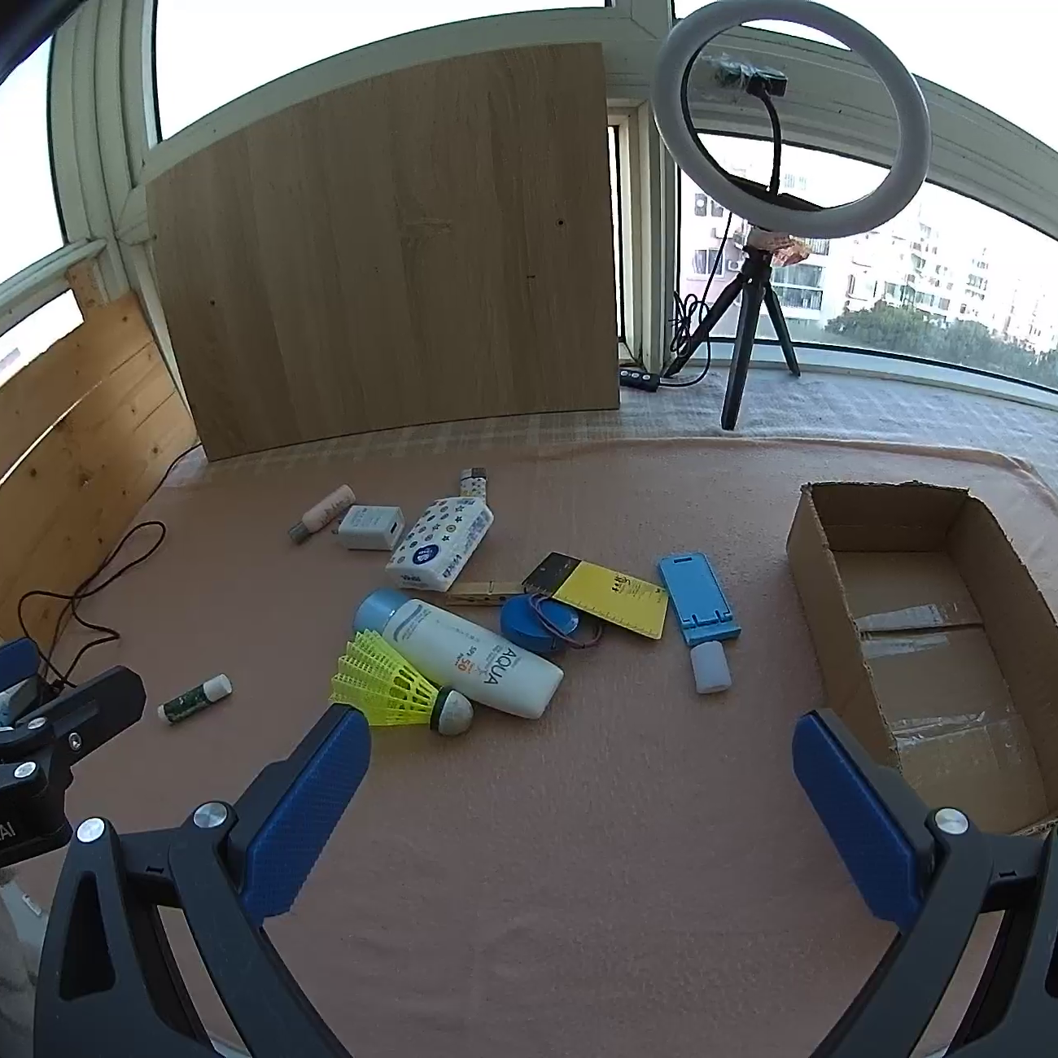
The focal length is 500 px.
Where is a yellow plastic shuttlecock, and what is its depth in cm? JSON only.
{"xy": [375, 681], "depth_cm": 26.5}
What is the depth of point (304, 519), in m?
0.405
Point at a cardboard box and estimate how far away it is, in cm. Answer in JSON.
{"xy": [950, 670], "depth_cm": 27.7}
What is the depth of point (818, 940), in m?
0.182
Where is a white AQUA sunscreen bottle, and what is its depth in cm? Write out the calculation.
Position in the image: (461, 655)
Edges: (439, 685), (470, 621)
Span in the image = √((470 - 439)² + (685 - 621)²) = 71 px
Real span ≈ 4.4 cm
Depth = focal length · real span / span in the image = 500 · 4.4 / 71 = 31.0 cm
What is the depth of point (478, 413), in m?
0.529
